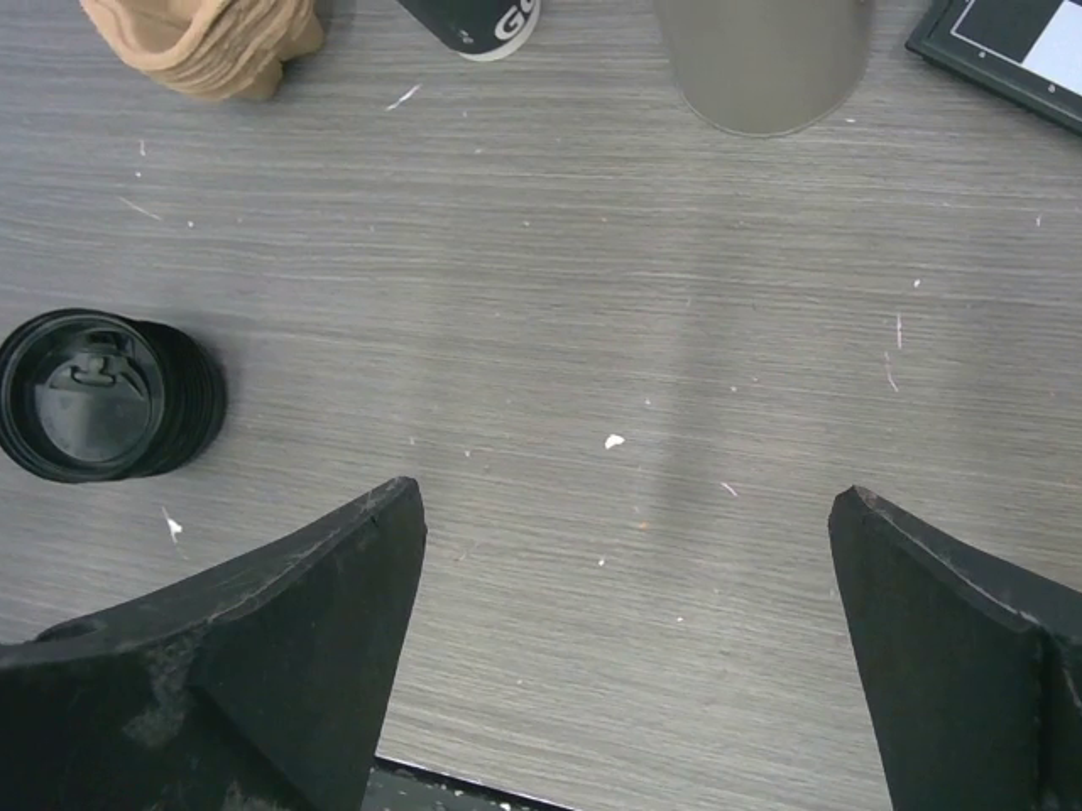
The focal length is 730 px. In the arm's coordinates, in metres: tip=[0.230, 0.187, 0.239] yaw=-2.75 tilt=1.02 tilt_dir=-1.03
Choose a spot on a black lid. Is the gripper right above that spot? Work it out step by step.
Black lid: pixel (73, 404)
Spot straight below the gripper: (739, 506)
Offset right in the image ~ -0.350 m
Offset up in the image ~ 0.055 m
Image right, in the arm's axes = (cos(yaw), sin(yaw)) = (cos(-2.75), sin(-2.75)) = (-0.924, -0.382)
Image up, in the arm's axes = (-sin(yaw), cos(yaw)) = (0.382, -0.924)
Move = offset right * image right + offset up * image up = -0.350 * (-0.924, -0.382) + 0.055 * (0.382, -0.924) = (0.344, 0.083) m
New position = tip + move = (0.230, 0.187) + (0.344, 0.083) = (0.574, 0.270) m
Length of the move = sqrt(0.344**2 + 0.083**2) = 0.354 m
Lined up (within 0.02 m)? 0.354 >= 0.02, so no
